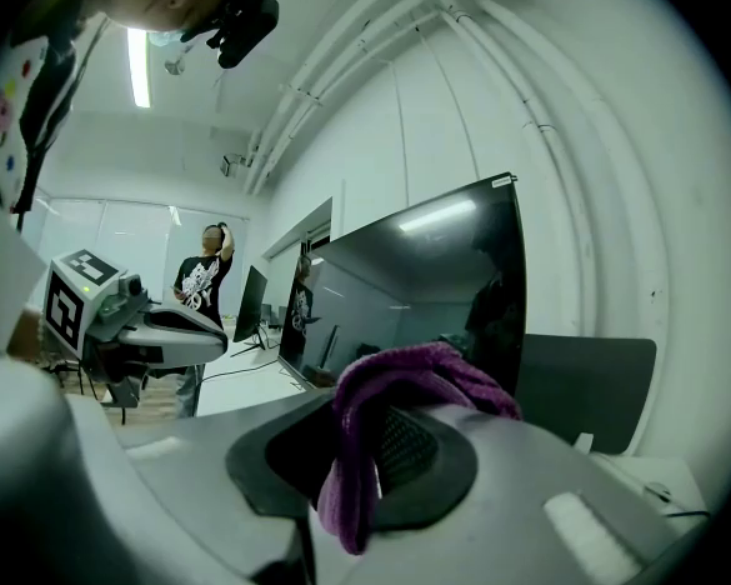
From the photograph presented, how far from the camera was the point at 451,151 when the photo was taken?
615 millimetres

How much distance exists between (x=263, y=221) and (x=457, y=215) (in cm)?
347.9

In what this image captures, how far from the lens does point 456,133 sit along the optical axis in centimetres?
59.1

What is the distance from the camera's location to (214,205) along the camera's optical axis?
2359 mm

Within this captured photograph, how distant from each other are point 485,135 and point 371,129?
768 mm

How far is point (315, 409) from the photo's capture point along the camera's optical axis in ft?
0.26

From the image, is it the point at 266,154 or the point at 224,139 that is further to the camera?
the point at 224,139

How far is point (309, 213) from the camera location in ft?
4.94

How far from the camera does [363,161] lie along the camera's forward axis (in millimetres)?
1020

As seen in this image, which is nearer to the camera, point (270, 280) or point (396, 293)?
point (396, 293)

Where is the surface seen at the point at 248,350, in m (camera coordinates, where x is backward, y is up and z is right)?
(-1.008, -0.358, -0.713)

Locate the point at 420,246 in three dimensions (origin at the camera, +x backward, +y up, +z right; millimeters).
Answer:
(-253, 63, 76)

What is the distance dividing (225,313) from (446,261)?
3.33 m

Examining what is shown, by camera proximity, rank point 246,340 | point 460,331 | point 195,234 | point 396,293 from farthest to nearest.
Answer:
point 195,234 > point 246,340 > point 396,293 > point 460,331

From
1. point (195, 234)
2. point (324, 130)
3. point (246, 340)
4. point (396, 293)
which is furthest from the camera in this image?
point (195, 234)

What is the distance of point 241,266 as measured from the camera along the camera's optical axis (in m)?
2.72

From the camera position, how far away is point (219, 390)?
49.8 centimetres

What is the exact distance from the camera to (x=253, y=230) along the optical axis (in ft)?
9.23

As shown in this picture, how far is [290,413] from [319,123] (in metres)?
2.53

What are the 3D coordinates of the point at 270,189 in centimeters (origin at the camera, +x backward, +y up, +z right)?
(-293.2, 187.5, -169.8)

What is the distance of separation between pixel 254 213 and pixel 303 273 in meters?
3.10

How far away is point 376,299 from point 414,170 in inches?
29.19

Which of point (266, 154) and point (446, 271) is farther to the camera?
point (266, 154)
